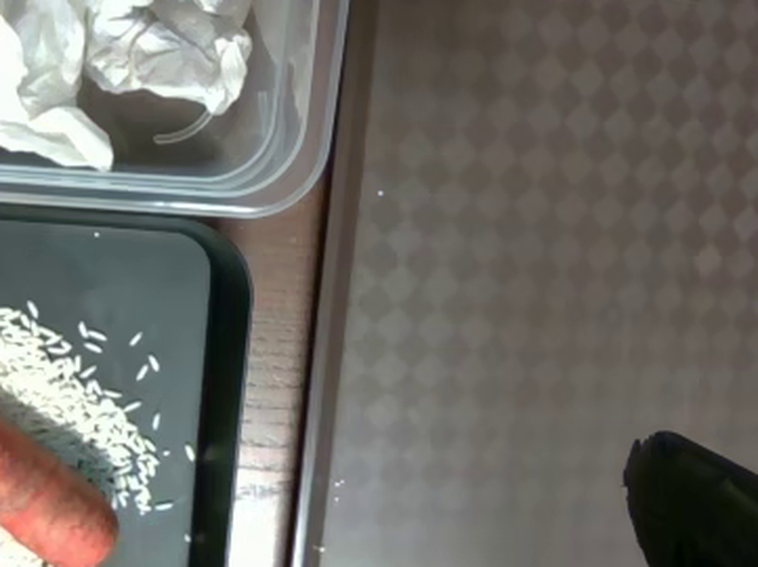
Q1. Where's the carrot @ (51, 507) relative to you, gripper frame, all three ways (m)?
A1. left by 0.082 m, down by 0.109 m, forward by 0.091 m

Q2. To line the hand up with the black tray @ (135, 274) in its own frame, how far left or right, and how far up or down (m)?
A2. left by 0.060 m, down by 0.051 m

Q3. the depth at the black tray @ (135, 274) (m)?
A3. 0.248 m

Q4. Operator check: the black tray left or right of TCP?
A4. left

